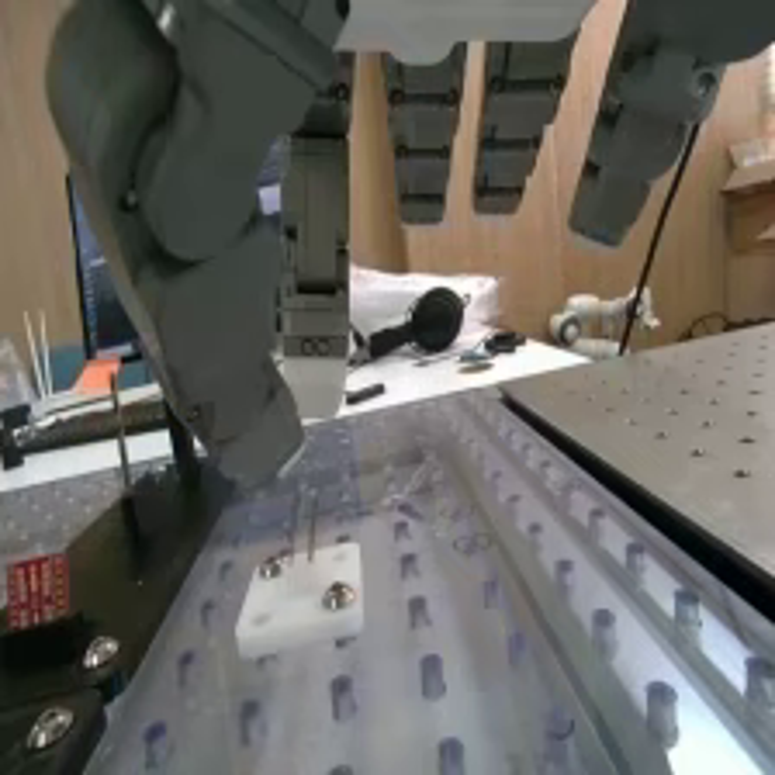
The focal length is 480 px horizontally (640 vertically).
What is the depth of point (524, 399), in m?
0.347
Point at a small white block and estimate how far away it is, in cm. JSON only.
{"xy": [285, 610], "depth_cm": 15.1}
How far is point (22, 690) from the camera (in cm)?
14.0
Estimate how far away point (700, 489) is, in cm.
18.7
